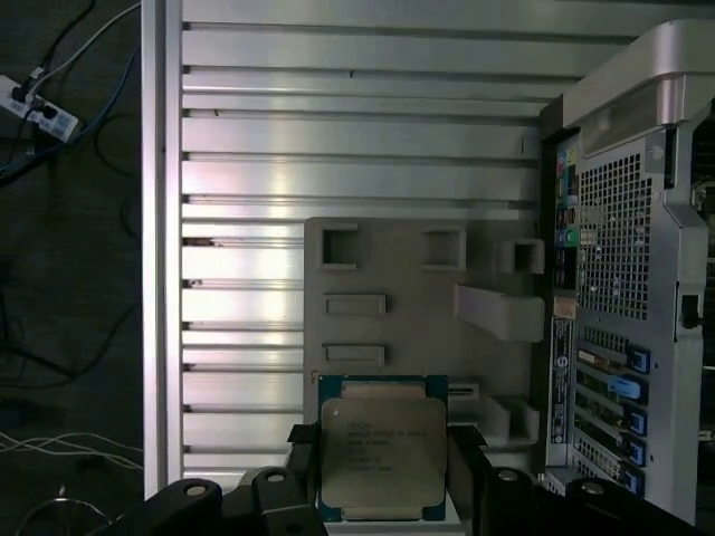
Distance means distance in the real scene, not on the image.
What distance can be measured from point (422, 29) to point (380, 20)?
0.040 metres

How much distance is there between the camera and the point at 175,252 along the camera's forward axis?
1.342 ft

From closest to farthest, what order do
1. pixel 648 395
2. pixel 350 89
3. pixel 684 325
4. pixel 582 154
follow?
1. pixel 684 325
2. pixel 648 395
3. pixel 582 154
4. pixel 350 89

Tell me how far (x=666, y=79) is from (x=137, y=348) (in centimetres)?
127.9

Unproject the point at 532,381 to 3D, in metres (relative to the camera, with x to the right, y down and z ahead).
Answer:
(0.166, 0.103, 0.418)

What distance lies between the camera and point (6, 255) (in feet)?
3.899

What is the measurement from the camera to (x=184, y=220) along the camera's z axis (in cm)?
41.0

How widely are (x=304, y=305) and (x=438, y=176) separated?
174 mm

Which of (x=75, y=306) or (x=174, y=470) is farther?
(x=75, y=306)

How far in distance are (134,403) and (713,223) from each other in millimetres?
1314

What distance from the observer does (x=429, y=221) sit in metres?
0.411

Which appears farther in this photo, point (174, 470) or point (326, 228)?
point (174, 470)

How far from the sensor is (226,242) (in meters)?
0.413

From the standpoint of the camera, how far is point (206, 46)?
402mm

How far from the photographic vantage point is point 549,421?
0.412 metres

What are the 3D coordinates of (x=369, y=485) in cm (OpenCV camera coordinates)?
(0.4, 6.9, 14.4)

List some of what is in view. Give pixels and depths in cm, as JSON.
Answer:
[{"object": "slatted metal table", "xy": [246, 168], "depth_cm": 40.8}, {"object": "cpu", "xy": [382, 446], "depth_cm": 14.3}, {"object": "grey fixture plate", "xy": [401, 300], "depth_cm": 41.2}]

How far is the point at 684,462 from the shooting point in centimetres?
26.0
